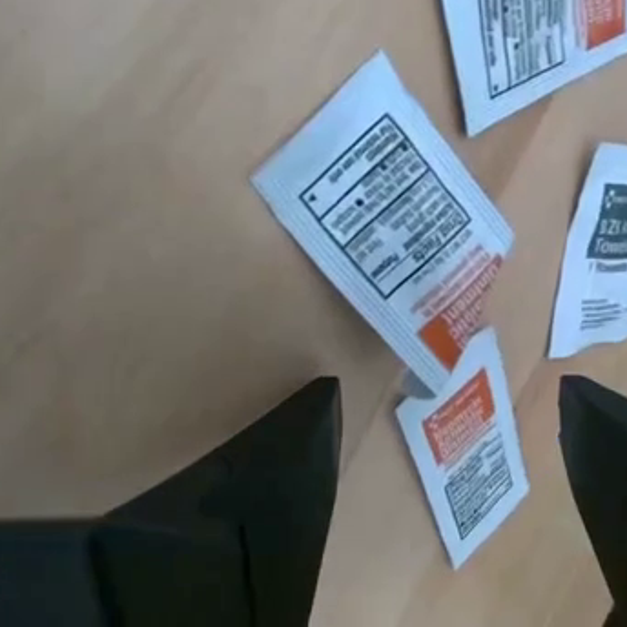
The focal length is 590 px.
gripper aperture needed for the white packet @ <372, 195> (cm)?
3.3 centimeters
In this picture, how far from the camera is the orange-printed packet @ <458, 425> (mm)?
141 millimeters
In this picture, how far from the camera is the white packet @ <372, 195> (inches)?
4.1 inches
